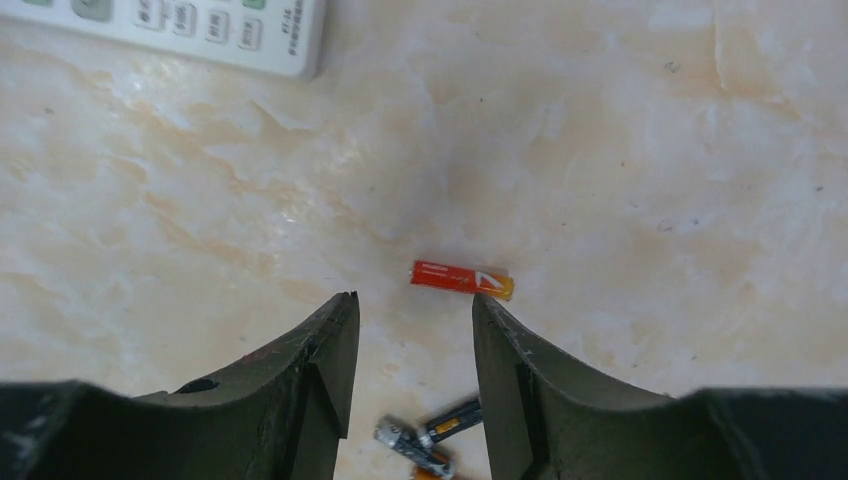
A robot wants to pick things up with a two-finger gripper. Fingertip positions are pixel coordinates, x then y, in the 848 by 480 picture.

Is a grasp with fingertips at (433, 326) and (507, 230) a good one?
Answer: Yes

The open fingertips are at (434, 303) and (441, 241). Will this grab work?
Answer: Yes

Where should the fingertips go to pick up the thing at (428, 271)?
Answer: [[454, 312], [469, 241]]

